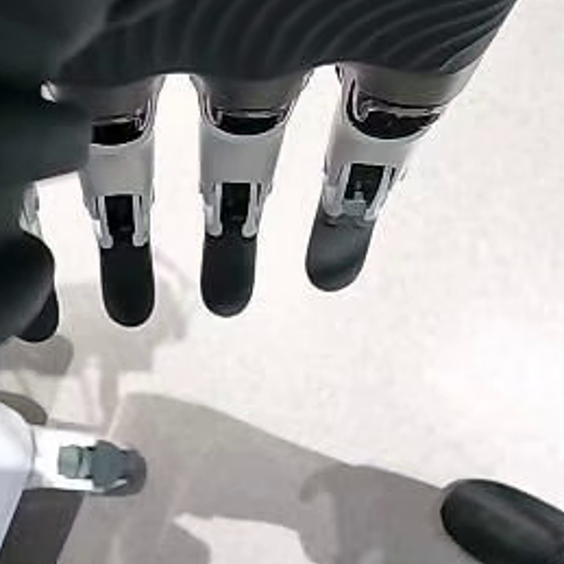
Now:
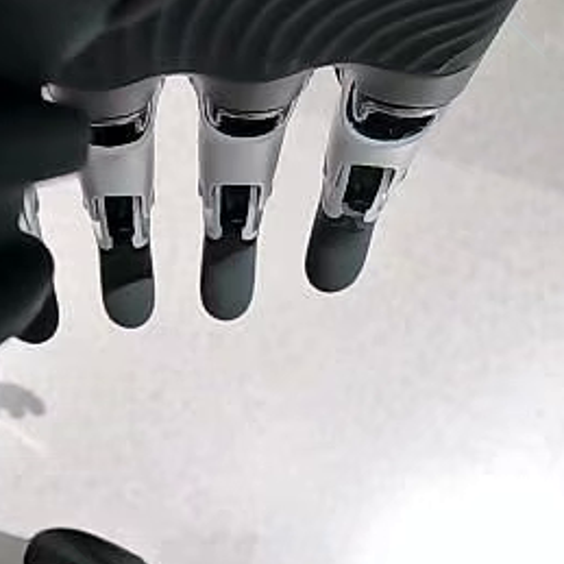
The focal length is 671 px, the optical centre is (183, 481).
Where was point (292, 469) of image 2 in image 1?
out of view
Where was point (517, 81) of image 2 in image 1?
out of view
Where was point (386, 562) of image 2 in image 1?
out of view
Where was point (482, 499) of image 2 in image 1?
out of view
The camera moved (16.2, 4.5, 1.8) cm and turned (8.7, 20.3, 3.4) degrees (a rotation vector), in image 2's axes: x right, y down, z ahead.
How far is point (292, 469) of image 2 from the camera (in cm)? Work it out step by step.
Match in image 1: out of view, so can't triangulate
Estimated depth ≈ 63.6 cm
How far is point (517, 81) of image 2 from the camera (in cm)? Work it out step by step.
Match in image 1: out of view, so can't triangulate
Estimated depth ≈ 65.5 cm
